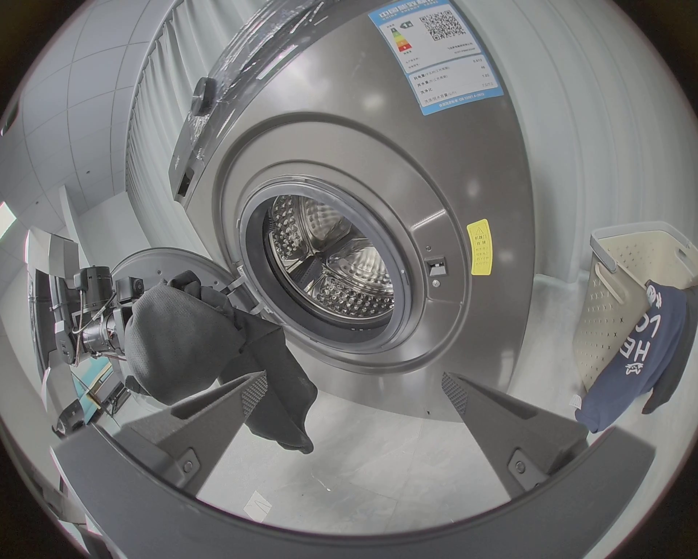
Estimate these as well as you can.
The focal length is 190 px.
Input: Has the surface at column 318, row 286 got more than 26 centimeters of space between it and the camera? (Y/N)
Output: Y
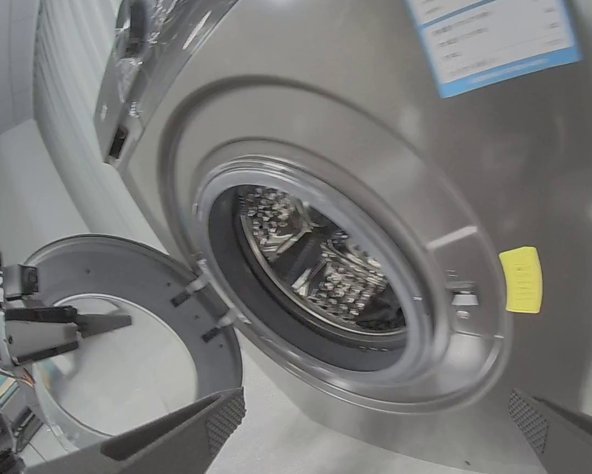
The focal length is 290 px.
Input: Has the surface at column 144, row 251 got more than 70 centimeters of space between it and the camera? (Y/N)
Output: N
